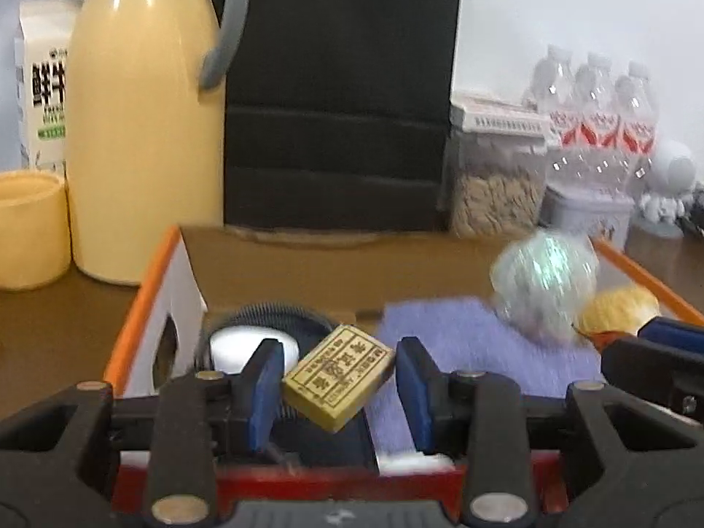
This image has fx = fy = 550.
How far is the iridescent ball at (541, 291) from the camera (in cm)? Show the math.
Actual size ≈ 6.1 cm
Endpoints: (537, 343), (548, 230)
Apparent size = √((548 - 537)² + (343 - 230)²) = 114 px
Distance from the camera = focal length · actual size / apparent size = 550 · 6.1 / 114 = 29.4 cm
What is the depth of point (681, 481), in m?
0.06
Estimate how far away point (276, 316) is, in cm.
29.9
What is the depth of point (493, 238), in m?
0.40
